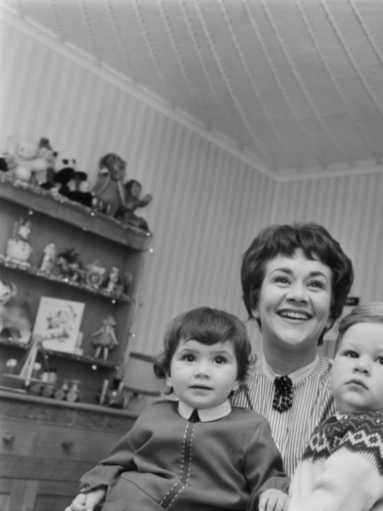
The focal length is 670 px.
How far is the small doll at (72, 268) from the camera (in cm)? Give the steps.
Opposite edges: (71, 248), (71, 281)
True size ≈ 22.7 cm
Size in pixels = 281 - 248 = 33 px
Depth = focal length × true size / size in pixels = 670 × 22.7 / 33 = 460.9 cm
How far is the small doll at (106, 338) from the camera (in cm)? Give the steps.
Opposite edges: (103, 319), (107, 360)
True size ≈ 29.9 cm
Size in pixels = √((107 - 103)² + (360 - 319)²) = 41 px
Depth = focal length × true size / size in pixels = 670 × 29.9 / 41 = 488.6 cm
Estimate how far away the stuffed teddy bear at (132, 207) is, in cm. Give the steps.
Opposite edges: (138, 180), (126, 223)
True size ≈ 34.2 cm
Size in pixels = √((138 - 126)² + (223 - 180)²) = 45 px
Depth = focal length × true size / size in pixels = 670 × 34.2 / 45 = 509.2 cm
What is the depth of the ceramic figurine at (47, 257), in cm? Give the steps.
Opposite edges: (52, 242), (44, 272)
True size ≈ 20.9 cm
Size in pixels = √((52 - 44)² + (272 - 242)²) = 31 px
Depth = focal length × true size / size in pixels = 670 × 20.9 / 31 = 451.7 cm
